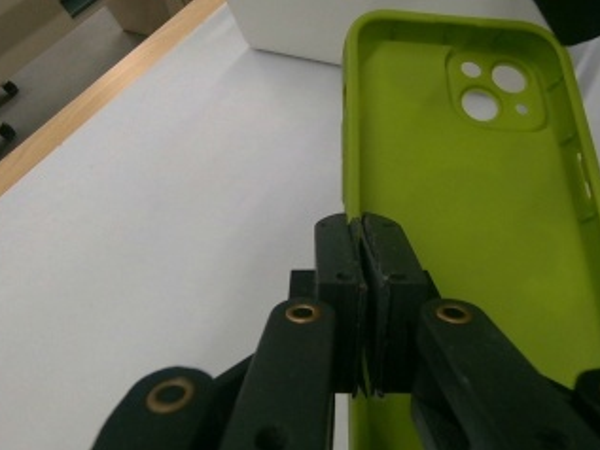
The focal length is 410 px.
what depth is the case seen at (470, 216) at I'd say 10.7 cm.
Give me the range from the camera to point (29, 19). The camera is 121.6 cm from point (29, 19).
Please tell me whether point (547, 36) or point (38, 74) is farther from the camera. I'd go with point (38, 74).
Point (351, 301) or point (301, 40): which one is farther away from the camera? Point (301, 40) is deeper.
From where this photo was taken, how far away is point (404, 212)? Its depth is about 10.6 cm.
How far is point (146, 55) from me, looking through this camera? I'd estimate 49.2 cm.
